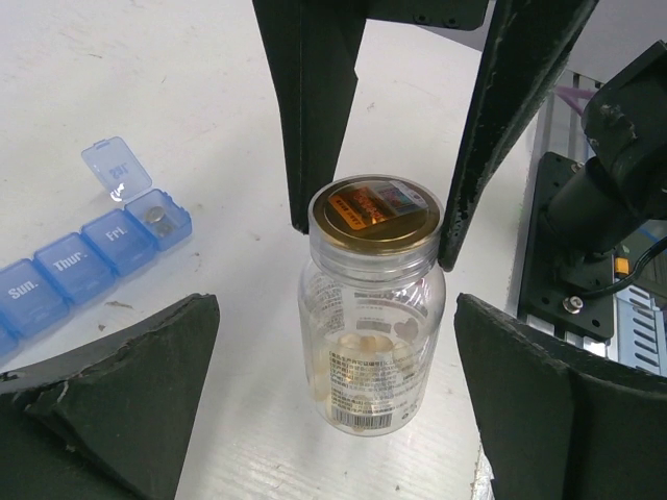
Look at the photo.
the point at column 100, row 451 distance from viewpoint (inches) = 3
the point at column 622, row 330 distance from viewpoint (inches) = 12
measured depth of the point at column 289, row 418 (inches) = 9
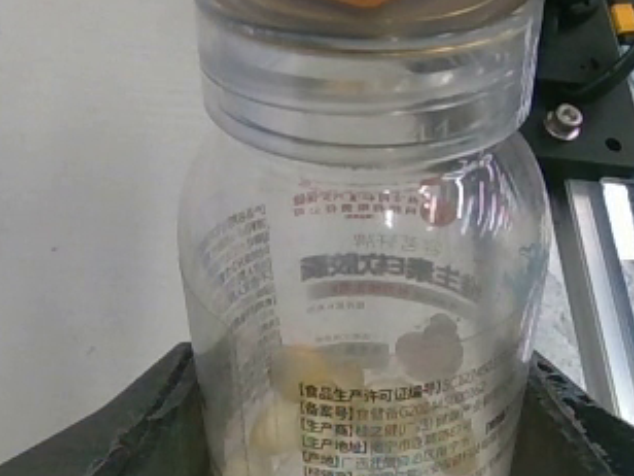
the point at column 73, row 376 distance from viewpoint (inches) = 8
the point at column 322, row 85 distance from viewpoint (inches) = 3
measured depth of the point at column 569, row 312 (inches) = 10
